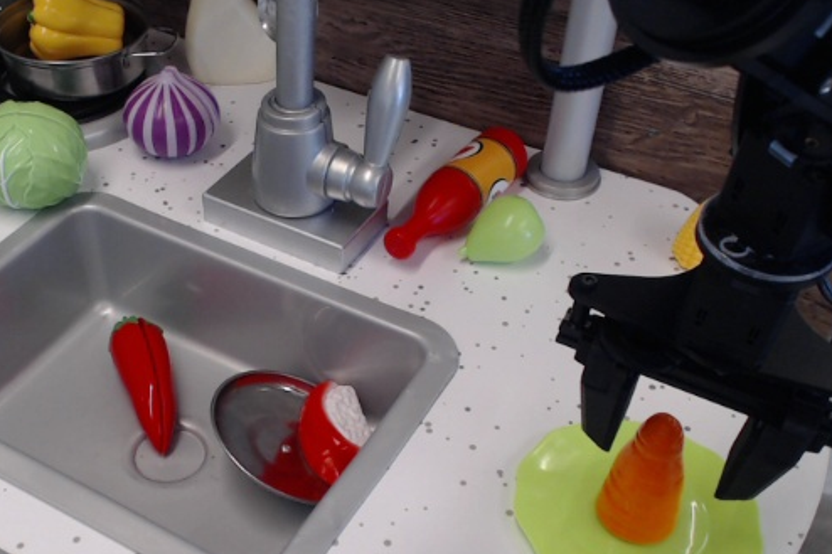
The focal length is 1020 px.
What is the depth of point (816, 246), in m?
0.288
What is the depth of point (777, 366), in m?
0.325
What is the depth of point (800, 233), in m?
0.278
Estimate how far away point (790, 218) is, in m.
0.277
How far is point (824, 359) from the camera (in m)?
0.327
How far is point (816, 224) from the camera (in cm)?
27.8
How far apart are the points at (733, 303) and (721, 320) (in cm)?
0.8
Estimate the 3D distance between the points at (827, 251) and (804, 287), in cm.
1.4
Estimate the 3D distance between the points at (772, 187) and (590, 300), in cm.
7.8
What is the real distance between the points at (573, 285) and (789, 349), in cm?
7.1
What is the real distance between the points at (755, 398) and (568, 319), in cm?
6.7
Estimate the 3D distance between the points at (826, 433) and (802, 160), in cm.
11.0
